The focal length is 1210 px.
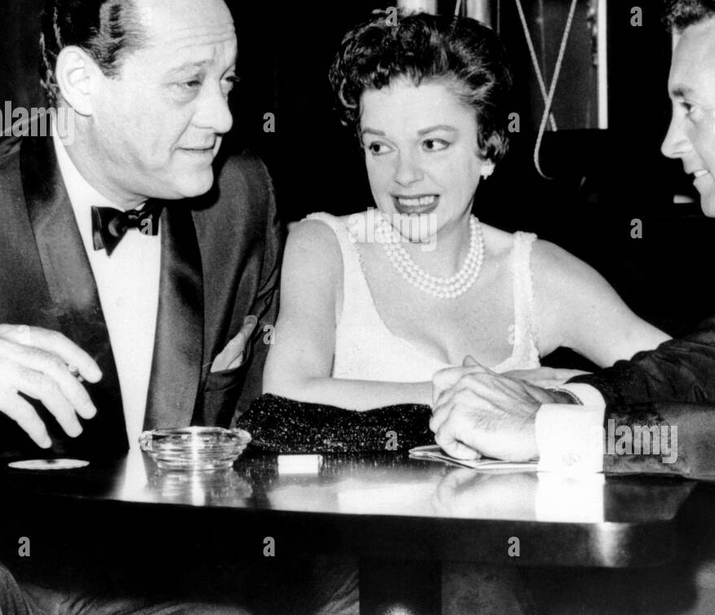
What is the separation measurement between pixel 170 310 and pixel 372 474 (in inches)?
28.8

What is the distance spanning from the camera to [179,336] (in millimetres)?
2329

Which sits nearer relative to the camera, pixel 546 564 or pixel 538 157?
pixel 546 564

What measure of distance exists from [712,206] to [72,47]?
4.17 feet

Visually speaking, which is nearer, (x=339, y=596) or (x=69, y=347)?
(x=69, y=347)

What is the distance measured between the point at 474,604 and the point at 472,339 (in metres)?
0.63

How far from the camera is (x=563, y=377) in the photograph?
2267mm

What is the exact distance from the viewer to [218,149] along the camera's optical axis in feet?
8.04

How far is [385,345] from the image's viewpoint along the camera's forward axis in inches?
99.8

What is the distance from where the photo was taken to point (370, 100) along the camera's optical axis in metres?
2.51

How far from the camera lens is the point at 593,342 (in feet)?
8.47

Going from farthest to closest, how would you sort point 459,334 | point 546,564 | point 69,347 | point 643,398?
1. point 459,334
2. point 643,398
3. point 69,347
4. point 546,564

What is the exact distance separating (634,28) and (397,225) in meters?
0.83

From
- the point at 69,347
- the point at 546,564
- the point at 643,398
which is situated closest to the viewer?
the point at 546,564

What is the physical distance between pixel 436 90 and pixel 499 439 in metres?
0.95

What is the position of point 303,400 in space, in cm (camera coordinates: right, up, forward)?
(-11, -18, 236)

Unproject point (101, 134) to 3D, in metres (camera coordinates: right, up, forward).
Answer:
(-0.50, 0.34, 2.38)

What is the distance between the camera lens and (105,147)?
239cm

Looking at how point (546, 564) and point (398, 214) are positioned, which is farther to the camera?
point (398, 214)

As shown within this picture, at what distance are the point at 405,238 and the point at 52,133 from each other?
77 cm

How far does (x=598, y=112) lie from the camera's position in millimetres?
2958

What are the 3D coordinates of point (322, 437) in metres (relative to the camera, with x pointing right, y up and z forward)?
(-0.06, -0.21, 1.96)

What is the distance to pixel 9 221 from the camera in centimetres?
222
